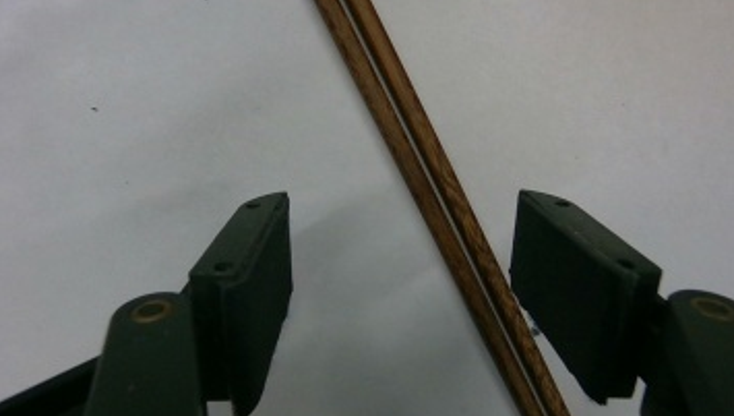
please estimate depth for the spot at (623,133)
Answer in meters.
It's about 0.136 m away.

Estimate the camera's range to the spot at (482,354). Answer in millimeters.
Close to 125 mm.

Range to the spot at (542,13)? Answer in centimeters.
13.8 cm.

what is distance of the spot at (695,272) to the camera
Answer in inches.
It's about 5.2 in away.

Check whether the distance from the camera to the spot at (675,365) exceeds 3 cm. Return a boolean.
true

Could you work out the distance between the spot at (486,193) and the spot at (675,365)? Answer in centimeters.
Estimated: 7.4 cm.

